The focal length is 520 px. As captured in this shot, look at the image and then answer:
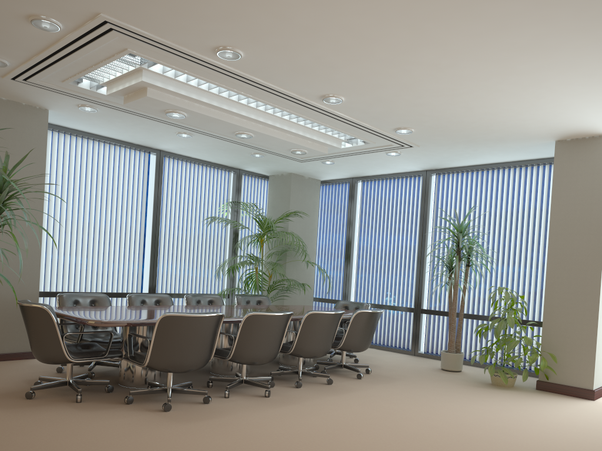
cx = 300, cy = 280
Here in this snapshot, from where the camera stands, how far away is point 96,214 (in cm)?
758

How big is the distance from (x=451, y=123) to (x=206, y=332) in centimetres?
362

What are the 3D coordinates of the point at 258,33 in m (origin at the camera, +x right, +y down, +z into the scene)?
(-0.32, -1.87, 3.91)

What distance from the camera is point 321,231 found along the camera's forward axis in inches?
401

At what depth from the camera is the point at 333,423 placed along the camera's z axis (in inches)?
173

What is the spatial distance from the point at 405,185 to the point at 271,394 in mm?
5015

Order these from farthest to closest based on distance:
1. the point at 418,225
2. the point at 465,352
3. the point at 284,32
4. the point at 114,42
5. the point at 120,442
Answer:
the point at 418,225 > the point at 465,352 > the point at 114,42 > the point at 284,32 > the point at 120,442

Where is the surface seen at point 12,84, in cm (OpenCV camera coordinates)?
(-304, -206, 545)

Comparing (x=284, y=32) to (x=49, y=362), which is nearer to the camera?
(x=284, y=32)

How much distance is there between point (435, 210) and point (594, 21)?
16.5 feet

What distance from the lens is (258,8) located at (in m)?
3.54

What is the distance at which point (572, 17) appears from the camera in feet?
11.2

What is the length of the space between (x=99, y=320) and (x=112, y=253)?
12.0 ft

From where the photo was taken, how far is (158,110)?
17.8 ft

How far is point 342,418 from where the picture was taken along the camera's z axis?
14.9 ft

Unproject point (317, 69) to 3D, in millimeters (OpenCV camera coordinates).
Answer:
(142, -1849, 4538)

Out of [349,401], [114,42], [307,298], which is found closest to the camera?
[114,42]

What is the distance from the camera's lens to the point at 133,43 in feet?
13.9

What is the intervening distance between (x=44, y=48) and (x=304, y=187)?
18.6 feet

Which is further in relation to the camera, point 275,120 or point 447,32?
point 275,120

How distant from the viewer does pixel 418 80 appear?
4.65 metres

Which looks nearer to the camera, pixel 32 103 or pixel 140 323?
pixel 140 323

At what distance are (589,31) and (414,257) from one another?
533 centimetres
